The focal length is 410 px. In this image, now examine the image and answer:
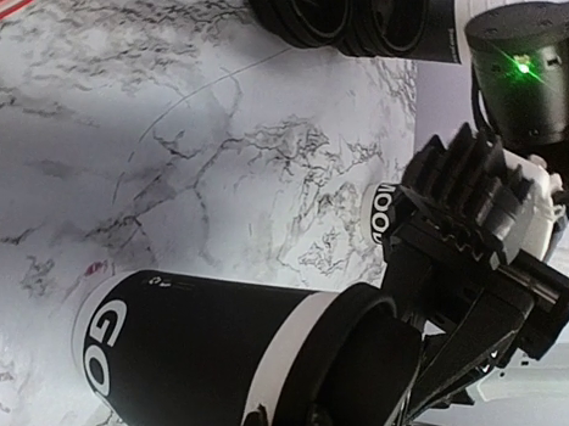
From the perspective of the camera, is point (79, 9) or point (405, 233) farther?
point (405, 233)

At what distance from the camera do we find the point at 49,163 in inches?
5.39

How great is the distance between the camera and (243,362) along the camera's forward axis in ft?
0.35

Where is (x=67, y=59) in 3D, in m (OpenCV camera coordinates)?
(-0.083, -0.059, 0.136)

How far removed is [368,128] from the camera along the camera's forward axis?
1.351 feet

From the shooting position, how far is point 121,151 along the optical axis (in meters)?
0.17

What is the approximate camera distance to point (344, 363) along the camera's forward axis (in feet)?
0.32

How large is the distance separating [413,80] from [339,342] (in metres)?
0.54

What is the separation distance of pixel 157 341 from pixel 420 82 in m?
0.62

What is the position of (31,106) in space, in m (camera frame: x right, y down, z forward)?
(-0.092, -0.039, 0.127)

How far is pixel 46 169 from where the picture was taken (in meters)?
0.14

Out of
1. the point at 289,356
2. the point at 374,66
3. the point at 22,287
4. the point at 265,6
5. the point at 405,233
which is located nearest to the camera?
the point at 289,356

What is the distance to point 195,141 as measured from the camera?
20.5 centimetres

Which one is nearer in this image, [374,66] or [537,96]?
[537,96]

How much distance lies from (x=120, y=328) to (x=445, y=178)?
4.75 inches

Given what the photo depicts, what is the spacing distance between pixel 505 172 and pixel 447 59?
323 mm

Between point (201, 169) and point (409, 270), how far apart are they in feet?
0.38

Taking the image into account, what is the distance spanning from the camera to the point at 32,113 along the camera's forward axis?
12.7cm

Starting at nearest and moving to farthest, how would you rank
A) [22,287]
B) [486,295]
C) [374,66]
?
[22,287] → [486,295] → [374,66]

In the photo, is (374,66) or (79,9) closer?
(79,9)

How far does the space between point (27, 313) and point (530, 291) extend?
0.20 m

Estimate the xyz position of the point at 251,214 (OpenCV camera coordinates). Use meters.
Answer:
(-0.020, 0.001, 0.254)

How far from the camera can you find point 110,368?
0.14m
